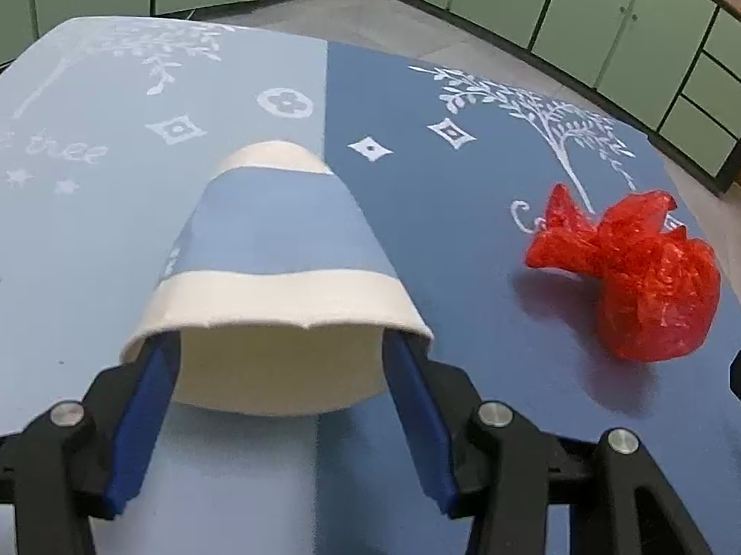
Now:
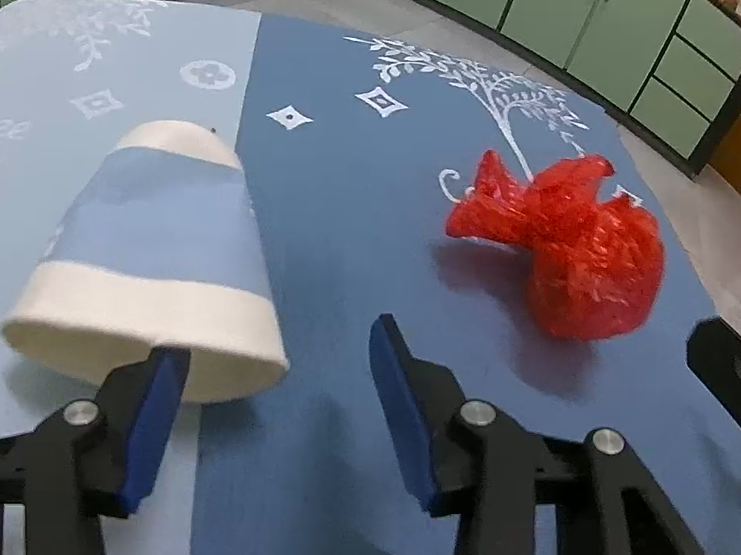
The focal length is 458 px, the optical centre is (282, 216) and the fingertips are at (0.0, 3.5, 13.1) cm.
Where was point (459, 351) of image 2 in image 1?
[536, 375]
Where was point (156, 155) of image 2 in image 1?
[268, 173]
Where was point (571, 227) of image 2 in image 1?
[641, 258]
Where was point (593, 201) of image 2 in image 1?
[658, 234]
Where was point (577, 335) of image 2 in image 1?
[644, 358]
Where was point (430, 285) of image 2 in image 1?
[511, 314]
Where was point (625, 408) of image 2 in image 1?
[678, 425]
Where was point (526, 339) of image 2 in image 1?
[596, 362]
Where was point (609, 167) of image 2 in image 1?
[672, 202]
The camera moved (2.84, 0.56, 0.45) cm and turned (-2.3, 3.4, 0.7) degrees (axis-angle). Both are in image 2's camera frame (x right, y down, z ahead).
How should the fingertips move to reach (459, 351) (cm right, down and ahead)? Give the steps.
In image 1: (536, 375)
Lens distortion: too large to triangulate
Depth ≈ 15.7 cm
Right of the camera ≈ 6.6 cm
Down from the camera ≈ 5.1 cm
Offset = (right, down, depth) - fingertips = (6.6, 5.1, 15.7) - (0.0, 3.5, 13.1) = (6.6, 1.6, 2.6) cm
Between the fingers? no
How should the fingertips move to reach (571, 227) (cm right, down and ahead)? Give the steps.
In image 1: (641, 258)
Lens distortion: too large to triangulate
Depth ≈ 14.7 cm
Right of the camera ≈ 10.8 cm
Down from the camera ≈ 0.4 cm
Offset = (right, down, depth) - fingertips = (10.8, 0.4, 14.7) - (0.0, 3.5, 13.1) = (10.8, -3.1, 1.6) cm
Between the fingers? no
